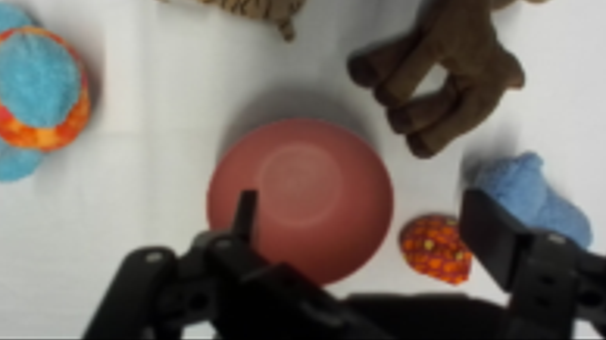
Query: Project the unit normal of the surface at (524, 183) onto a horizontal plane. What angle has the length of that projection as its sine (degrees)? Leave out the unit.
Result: 24
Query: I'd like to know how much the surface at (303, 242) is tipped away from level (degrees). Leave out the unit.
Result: 51
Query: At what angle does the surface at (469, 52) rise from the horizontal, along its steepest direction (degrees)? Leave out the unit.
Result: 11
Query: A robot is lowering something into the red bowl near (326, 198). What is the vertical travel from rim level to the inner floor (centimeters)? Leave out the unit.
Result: 5.5
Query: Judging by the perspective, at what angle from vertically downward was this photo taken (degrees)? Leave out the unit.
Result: 21
